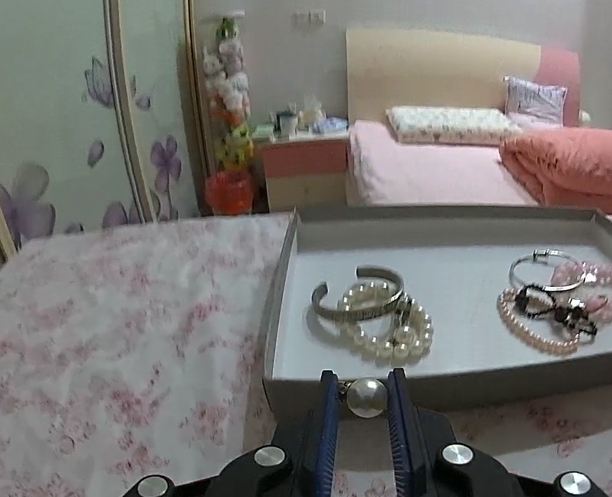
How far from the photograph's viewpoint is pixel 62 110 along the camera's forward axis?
0.996m

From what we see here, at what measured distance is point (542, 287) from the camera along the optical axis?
25.6 cm

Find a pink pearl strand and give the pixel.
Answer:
[533,329]

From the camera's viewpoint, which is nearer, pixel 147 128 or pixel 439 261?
pixel 439 261

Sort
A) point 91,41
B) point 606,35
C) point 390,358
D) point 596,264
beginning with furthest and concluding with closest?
1. point 606,35
2. point 91,41
3. point 596,264
4. point 390,358

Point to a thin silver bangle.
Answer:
(542, 270)

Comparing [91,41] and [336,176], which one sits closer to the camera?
[91,41]

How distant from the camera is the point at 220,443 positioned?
18.8 cm

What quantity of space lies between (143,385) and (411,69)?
216.3 centimetres

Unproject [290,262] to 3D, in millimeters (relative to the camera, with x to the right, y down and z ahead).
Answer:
(-12, 11, 314)

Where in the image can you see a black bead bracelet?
[557,310]

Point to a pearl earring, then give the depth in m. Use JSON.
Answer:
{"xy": [366, 397], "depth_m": 0.119}

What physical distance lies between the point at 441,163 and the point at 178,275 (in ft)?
4.552

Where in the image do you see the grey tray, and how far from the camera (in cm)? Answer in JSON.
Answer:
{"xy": [489, 382], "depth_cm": 17.4}

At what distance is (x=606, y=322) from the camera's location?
22.7 centimetres

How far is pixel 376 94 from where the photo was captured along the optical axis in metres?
2.034

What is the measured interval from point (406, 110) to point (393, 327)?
1932mm

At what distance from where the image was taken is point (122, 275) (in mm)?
355

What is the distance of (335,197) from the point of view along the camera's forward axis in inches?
80.82

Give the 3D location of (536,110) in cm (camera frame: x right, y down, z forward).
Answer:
(130.0, -85.0, 185.3)

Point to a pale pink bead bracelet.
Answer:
(611,295)

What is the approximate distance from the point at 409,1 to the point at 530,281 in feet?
7.036

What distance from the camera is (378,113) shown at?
2.081 metres
